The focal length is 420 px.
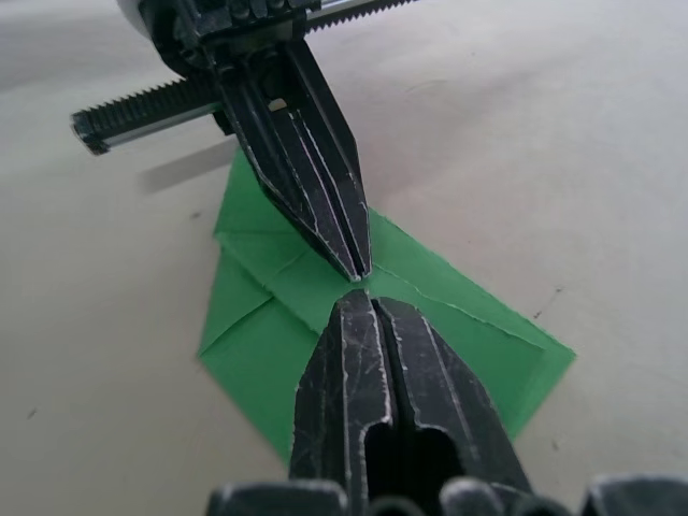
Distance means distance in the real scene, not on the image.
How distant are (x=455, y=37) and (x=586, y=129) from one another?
7.8 cm

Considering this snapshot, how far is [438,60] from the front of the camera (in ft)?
0.61

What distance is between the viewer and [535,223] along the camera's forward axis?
13.2 cm

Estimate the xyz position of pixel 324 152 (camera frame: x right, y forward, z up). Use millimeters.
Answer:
(-6, 122, 29)

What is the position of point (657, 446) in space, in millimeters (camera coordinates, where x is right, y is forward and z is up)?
(72, 96, -45)

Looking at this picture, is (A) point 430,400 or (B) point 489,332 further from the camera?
(B) point 489,332

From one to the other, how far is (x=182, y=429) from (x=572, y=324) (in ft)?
0.34

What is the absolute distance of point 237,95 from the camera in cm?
12.1

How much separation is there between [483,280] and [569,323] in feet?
0.08

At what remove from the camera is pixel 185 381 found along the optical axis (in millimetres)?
109

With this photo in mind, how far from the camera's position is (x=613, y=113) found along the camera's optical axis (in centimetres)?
16.2

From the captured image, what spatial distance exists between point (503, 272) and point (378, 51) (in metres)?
0.12

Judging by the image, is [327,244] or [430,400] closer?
[430,400]

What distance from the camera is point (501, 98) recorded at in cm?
17.0

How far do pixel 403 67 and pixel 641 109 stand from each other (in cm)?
9.7

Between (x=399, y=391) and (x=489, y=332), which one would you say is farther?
(x=489, y=332)

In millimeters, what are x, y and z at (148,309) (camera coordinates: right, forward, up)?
(-57, 121, -16)

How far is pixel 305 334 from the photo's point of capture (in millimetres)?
115

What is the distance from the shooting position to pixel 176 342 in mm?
115

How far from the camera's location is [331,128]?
0.404 ft

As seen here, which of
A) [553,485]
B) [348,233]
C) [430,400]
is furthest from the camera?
[348,233]

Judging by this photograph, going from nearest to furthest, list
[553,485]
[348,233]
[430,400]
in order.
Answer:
[430,400], [553,485], [348,233]
